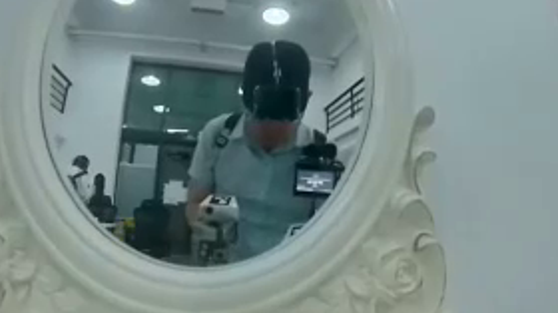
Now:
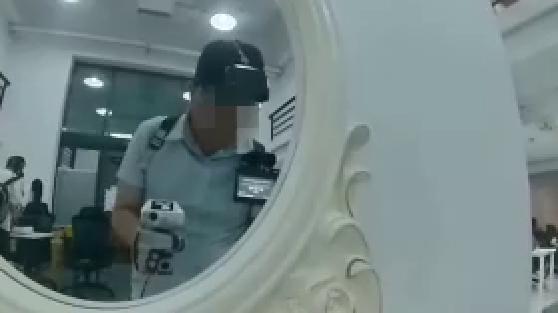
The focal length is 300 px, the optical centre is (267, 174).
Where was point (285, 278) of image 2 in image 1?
[359, 246]
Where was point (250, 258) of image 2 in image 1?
[329, 226]
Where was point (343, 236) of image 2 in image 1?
[412, 211]
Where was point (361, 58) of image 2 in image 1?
[424, 46]
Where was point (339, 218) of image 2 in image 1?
[408, 194]
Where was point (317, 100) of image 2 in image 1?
[386, 83]
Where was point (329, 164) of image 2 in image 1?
[398, 143]
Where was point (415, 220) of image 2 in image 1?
[478, 200]
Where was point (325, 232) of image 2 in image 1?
[396, 206]
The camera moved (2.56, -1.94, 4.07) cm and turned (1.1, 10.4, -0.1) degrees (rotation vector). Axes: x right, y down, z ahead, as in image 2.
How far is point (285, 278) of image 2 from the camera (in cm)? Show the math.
In image 1: (359, 246)
Lens distortion: small
With the camera's turn undone = (359, 246) rotated by (-1.1, -10.4, 0.1) degrees = (302, 249)
Parallax in y = 249 - 278 = -29 px
Pixels from centre = 249 - 174 = 75 px
Depth = (focal length * move down - pixels from centre * move ahead) / parallax = (300 * (-1.94) - 75 * 4.07) / (-29) = (-582 - 305.25) / (-29) = -887.25 / (-29) = 30.6 cm
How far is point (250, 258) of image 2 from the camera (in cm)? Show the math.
In image 1: (329, 226)
Lens distortion: small
With the camera's turn undone = (329, 226) rotated by (-1.1, -10.4, 0.1) degrees = (274, 231)
Parallax in y = 231 - 258 = -27 px
Pixels from centre = 231 - 174 = 57 px
Depth = (focal length * move down - pixels from centre * move ahead) / parallax = (300 * (-1.94) - 57 * 4.07) / (-27) = (-582 - 231.99) / (-27) = -813.99 / (-27) = 30.1 cm
